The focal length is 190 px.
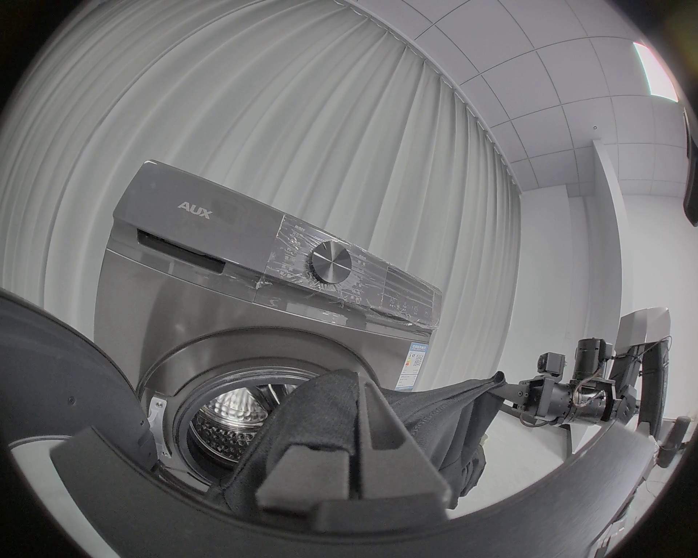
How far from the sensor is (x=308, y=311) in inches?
10.36

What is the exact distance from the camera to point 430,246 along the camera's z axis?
3.295 ft

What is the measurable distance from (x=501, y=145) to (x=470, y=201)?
1.311 meters

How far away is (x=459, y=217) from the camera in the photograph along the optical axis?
113.7 cm

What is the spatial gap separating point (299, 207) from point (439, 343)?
44.02 inches

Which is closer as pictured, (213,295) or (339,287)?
(213,295)

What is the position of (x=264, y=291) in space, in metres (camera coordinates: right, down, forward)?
(-0.109, 0.017, 0.232)

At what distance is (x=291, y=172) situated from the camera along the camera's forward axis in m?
0.664

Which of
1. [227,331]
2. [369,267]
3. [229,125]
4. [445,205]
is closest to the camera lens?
[227,331]

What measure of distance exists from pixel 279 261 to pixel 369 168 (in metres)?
0.794

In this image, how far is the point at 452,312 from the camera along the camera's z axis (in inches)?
45.01

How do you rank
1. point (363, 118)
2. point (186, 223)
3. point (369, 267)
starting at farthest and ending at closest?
point (363, 118) > point (369, 267) > point (186, 223)

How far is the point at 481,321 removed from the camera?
1384 millimetres

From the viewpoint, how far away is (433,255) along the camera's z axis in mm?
1016

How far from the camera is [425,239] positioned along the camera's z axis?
3.241 ft

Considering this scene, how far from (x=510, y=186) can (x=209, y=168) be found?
296.7cm

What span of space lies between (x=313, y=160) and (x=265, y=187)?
9.16 inches

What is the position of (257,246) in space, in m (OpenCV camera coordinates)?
(-0.115, -0.041, 0.221)

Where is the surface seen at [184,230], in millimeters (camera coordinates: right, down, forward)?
(-193, -57, 174)

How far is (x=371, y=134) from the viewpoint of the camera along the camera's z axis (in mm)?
817

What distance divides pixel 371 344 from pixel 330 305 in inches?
4.46

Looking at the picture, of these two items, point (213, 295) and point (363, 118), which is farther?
point (363, 118)

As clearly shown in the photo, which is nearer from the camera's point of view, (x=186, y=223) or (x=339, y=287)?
(x=186, y=223)
